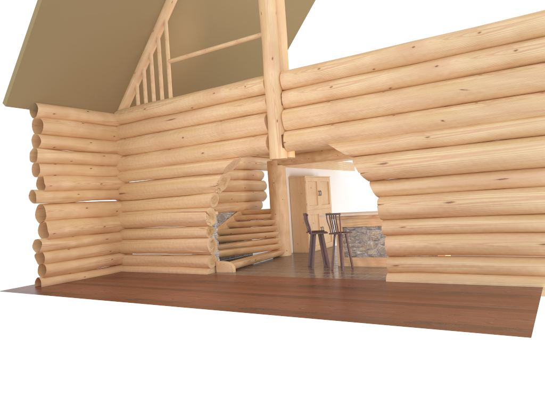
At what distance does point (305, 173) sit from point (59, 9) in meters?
8.74

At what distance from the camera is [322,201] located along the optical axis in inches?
618

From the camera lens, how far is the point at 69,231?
11721 mm

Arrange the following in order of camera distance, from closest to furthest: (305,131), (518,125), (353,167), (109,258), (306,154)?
(518,125), (305,131), (109,258), (306,154), (353,167)

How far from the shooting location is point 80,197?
1214cm

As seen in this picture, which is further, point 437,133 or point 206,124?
point 206,124

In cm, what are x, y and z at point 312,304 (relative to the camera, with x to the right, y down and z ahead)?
(64, 159, 746)

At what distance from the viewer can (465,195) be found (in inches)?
327

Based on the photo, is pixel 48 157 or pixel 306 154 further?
pixel 306 154

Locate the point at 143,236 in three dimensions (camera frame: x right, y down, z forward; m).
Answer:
(-3.44, 0.88, 12.64)

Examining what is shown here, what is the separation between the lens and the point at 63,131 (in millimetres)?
11701

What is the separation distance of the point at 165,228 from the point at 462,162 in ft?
24.5

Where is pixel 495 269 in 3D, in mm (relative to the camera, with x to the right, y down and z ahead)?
(3819, 1115, 8073)

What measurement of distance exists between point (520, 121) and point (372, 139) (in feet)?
8.44

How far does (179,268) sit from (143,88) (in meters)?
4.92

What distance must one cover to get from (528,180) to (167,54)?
890 cm

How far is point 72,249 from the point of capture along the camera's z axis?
11861mm

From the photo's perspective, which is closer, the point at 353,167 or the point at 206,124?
the point at 206,124

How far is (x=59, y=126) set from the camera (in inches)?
456

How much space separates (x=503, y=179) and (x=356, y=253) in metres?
4.08

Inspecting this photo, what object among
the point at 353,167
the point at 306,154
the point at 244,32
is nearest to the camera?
the point at 306,154

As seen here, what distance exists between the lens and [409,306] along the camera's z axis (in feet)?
22.8

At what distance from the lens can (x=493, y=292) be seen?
7.46m
